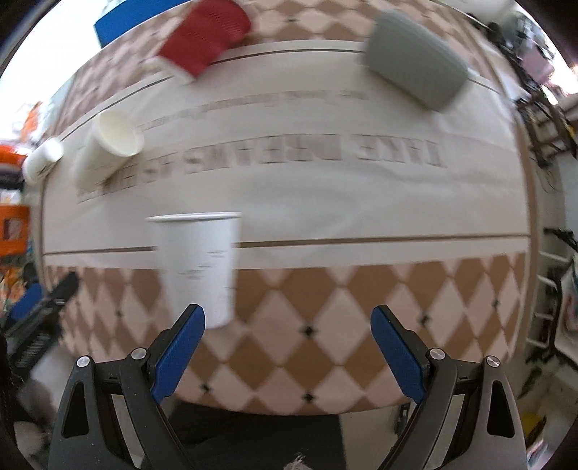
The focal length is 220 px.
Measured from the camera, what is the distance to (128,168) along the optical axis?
204 millimetres

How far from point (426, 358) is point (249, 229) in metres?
0.166

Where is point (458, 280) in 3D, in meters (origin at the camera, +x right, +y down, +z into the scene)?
(0.177, 0.038, 0.178)

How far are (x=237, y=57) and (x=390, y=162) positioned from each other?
0.212m

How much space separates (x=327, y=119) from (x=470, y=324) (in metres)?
0.270

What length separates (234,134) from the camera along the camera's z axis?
0.192m

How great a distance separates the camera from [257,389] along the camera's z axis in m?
0.199

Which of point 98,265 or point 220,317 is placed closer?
point 220,317

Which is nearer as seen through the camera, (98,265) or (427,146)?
(427,146)

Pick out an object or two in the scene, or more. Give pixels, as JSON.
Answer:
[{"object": "upright cup", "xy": [198, 268]}]

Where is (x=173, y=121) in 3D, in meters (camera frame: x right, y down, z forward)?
(-0.127, -0.137, 0.197)

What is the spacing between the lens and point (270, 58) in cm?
18.6

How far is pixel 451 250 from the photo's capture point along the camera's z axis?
17.8 cm

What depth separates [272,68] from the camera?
0.187 meters

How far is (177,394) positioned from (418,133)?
408mm

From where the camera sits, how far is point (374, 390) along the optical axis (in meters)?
0.188

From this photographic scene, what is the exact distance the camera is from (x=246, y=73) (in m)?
0.189
